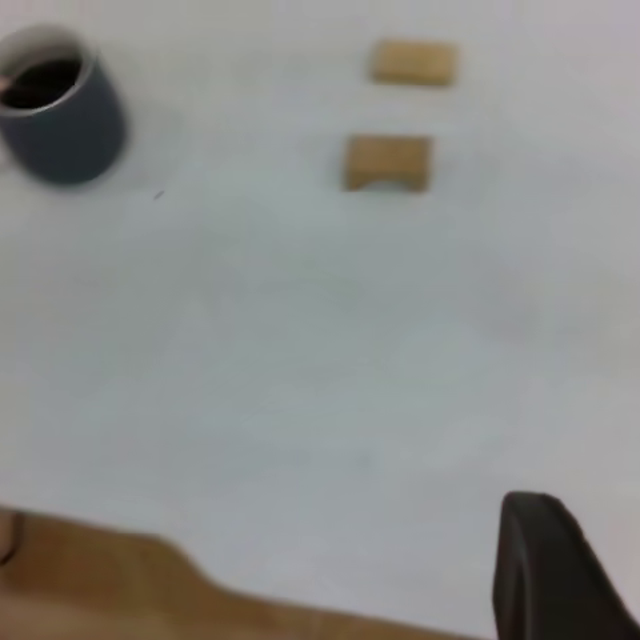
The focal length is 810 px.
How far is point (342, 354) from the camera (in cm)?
54.1
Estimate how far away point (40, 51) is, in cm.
57.2
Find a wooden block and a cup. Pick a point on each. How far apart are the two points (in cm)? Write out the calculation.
Wooden block: pixel (402, 63), depth: about 61.1 cm
Cup: pixel (64, 130), depth: about 55.2 cm
Offset across the image: about 24.6 cm
Depth offset = 61.1 - 55.2 = 5.9 cm
Total distance = sqrt(offset across the image^2 + depth offset^2) = sqrt(24.6^2 + 5.9^2) = 25.3 cm
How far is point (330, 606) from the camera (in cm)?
48.3
